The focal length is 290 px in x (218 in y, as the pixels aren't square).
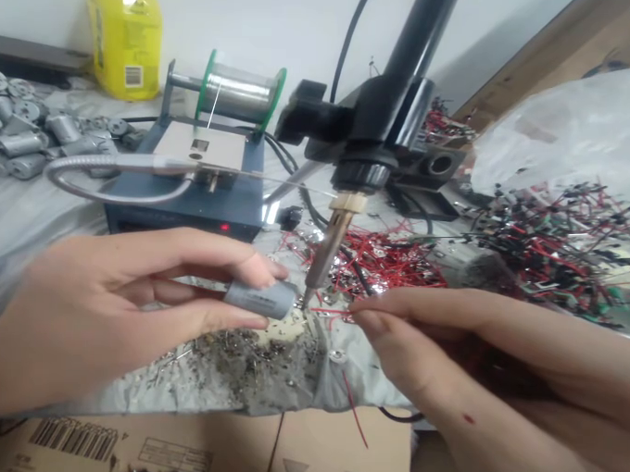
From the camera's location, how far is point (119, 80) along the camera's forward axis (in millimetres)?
353

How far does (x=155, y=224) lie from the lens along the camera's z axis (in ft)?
0.625

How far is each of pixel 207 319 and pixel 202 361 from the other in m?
0.092

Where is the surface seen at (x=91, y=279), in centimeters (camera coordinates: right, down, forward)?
(-7.5, 1.9, 8.2)

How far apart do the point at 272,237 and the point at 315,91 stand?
19.3cm

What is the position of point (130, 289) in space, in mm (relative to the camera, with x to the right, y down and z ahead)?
(-91, 36, 128)

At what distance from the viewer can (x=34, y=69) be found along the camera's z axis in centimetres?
32.6

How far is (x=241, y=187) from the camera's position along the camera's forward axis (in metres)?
0.230

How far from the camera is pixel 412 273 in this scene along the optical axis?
337mm

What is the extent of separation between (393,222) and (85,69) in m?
0.505

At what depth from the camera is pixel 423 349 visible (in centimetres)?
11.8

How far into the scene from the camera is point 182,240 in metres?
0.097

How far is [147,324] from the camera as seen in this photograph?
0.099m

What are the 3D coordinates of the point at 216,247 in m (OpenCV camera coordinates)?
(-0.036, 0.005, 0.105)

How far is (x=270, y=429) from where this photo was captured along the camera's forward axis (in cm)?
28.8
